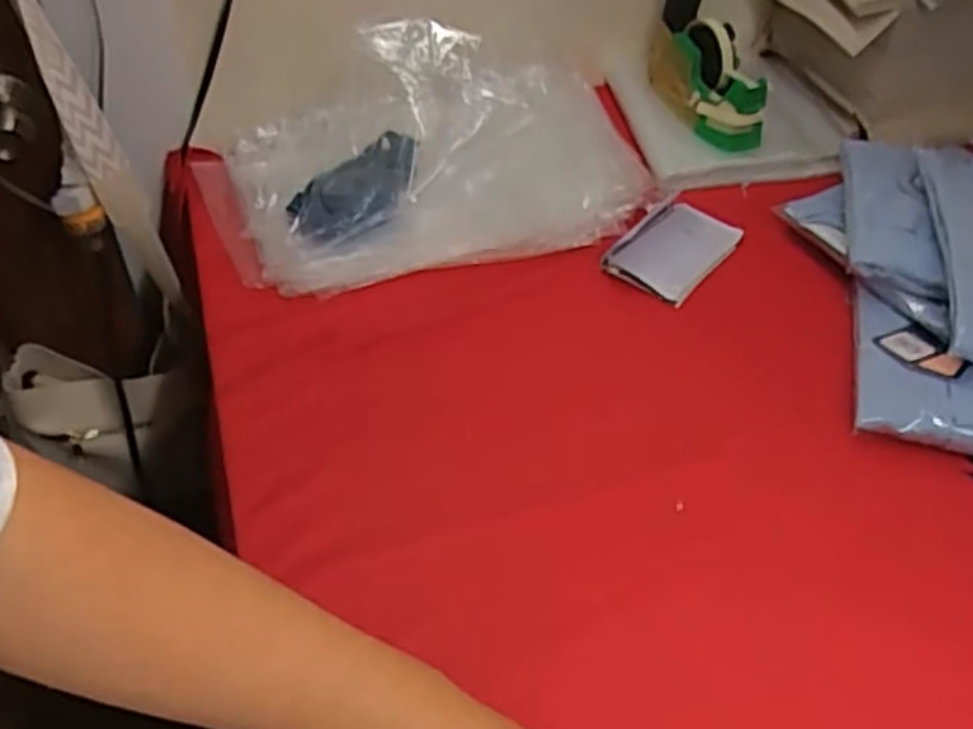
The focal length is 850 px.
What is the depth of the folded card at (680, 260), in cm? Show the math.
Endpoints: (600, 265), (743, 232)
Actual span ≈ 14.9 cm
Span in pixels = √((743 − 600)² + (265 − 232)²) = 147 px
Distance = focal length × actual span / span in pixels = 850 × 14.9 / 147 = 86.2 cm
